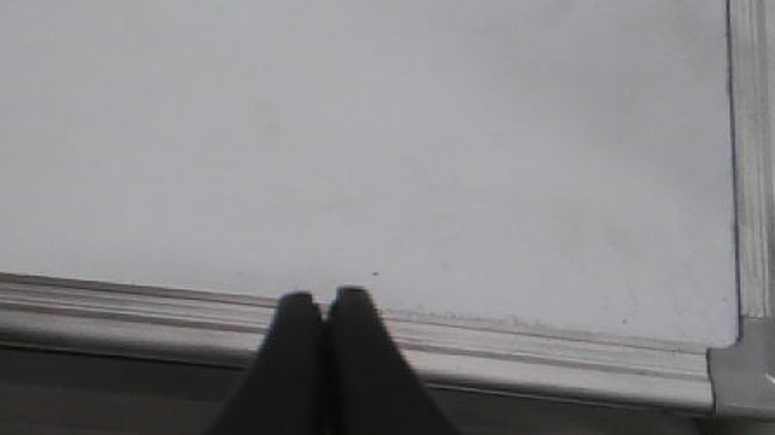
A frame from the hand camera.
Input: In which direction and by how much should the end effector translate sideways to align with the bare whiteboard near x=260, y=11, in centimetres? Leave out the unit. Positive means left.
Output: +2.0
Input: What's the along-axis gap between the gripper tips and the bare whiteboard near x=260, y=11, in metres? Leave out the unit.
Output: 0.192
